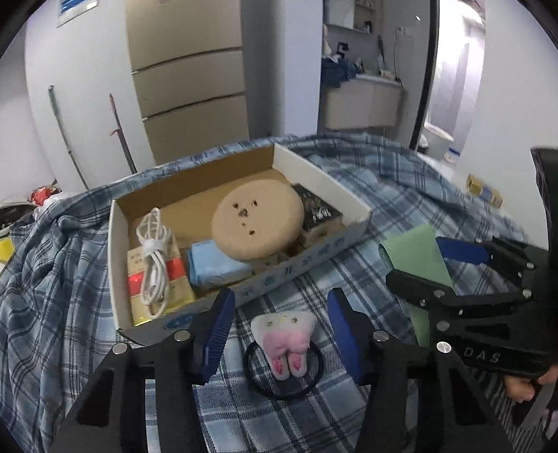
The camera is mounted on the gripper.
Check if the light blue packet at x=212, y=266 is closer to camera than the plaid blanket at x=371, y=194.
Yes
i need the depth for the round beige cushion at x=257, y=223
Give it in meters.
The depth is 0.18 m.
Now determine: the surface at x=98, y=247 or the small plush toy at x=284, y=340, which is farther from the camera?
Probably the surface at x=98, y=247.
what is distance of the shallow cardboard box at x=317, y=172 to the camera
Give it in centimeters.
About 26 cm.
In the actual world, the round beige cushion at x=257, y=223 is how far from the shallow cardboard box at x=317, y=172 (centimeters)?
About 12 cm.
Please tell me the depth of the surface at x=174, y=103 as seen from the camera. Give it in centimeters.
It's roughly 84 cm from the lens.
